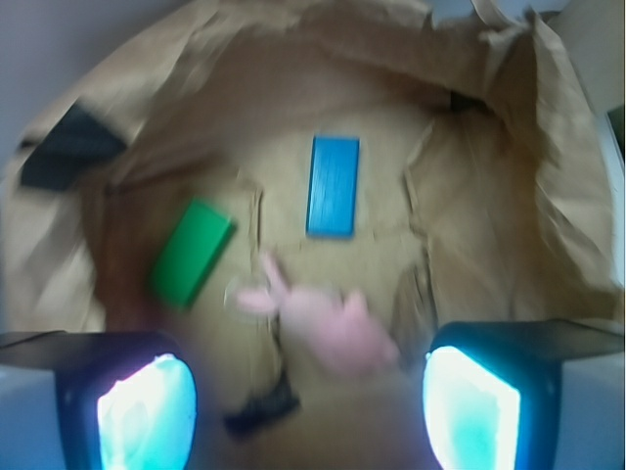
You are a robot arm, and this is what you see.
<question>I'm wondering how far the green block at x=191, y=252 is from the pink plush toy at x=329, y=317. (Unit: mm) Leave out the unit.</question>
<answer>94</answer>
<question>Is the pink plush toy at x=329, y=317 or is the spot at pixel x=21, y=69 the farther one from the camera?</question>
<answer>spot at pixel x=21, y=69</answer>
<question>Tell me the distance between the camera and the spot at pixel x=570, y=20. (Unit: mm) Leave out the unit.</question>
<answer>186</answer>
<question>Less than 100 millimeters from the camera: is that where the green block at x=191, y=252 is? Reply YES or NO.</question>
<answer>NO.</answer>
